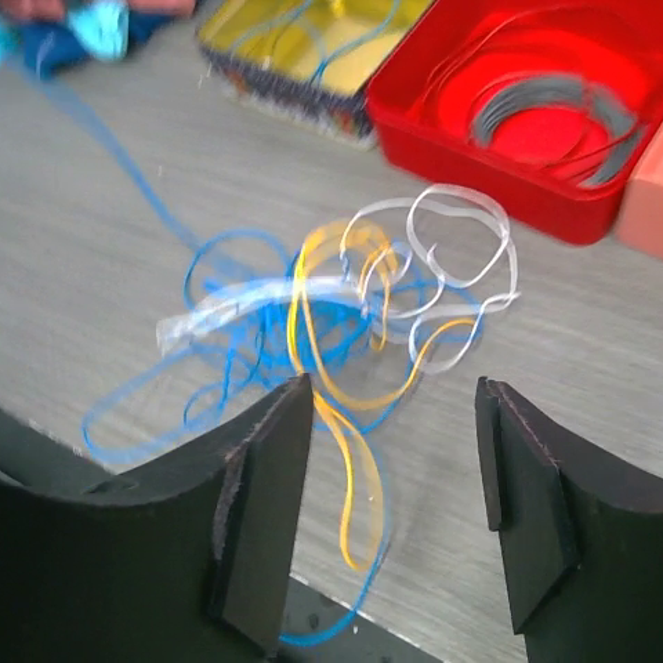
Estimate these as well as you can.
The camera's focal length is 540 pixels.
**hey, quick one: which side does the red plastic tray located at (636, 47) need to scoot toward to be centred horizontally in the picture?**
Left.

**In a straight line, is the grey coil located at (550, 89) more than 0.55 meters from where the gripper's fingertips are? Write 1 for yes and 0 for no.**
0

